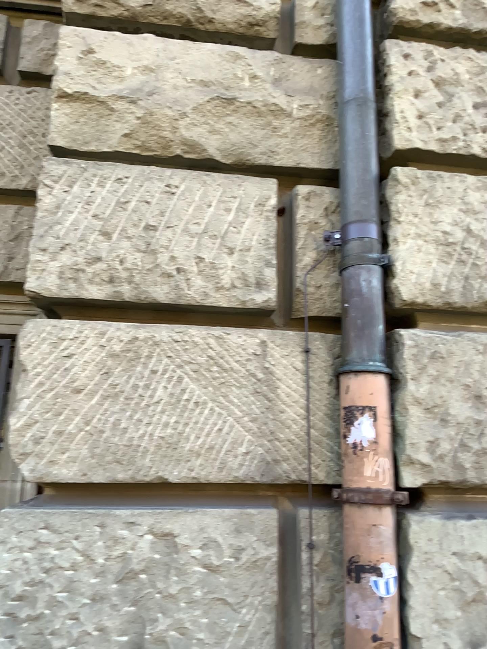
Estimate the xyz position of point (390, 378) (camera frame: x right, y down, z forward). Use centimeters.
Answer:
(42, 17, 152)

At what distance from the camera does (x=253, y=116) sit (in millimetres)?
1809

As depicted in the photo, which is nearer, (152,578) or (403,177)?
(152,578)

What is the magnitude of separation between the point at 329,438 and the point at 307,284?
0.48 metres

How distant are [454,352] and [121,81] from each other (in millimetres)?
1329

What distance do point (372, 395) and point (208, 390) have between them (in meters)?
0.46

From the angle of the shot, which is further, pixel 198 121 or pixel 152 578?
pixel 198 121

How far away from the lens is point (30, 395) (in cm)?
145

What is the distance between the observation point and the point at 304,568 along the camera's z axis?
58.0 inches

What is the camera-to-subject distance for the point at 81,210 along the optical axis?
5.22 ft

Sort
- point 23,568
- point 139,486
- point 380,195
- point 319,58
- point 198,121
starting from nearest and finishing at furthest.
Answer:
point 23,568 → point 139,486 → point 380,195 → point 198,121 → point 319,58

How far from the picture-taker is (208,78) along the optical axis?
179 cm

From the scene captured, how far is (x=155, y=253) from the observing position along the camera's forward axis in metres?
1.59

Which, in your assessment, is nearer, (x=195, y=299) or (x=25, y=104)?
(x=195, y=299)

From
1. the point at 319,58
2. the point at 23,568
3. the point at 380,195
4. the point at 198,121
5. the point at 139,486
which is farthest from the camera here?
the point at 319,58

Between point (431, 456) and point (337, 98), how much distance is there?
1202mm

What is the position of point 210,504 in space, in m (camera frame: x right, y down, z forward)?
(-0.09, 0.53, 1.53)

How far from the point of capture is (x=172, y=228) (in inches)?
63.6

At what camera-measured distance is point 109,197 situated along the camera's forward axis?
1.61m

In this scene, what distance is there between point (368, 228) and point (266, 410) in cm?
62

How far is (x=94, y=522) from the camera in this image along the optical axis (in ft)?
4.55

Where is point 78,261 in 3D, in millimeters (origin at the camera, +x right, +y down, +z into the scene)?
(-473, -163, 1550)

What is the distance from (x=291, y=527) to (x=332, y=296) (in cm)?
69
